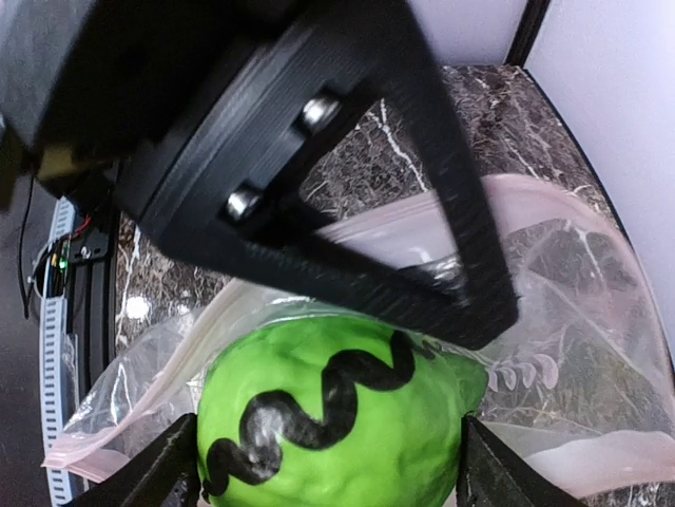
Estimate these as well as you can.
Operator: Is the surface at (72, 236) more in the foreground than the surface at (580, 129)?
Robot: Yes.
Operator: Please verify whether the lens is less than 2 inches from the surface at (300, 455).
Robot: No.
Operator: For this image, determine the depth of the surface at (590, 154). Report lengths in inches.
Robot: 18.9 inches.
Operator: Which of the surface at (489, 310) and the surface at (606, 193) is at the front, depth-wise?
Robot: The surface at (489, 310).
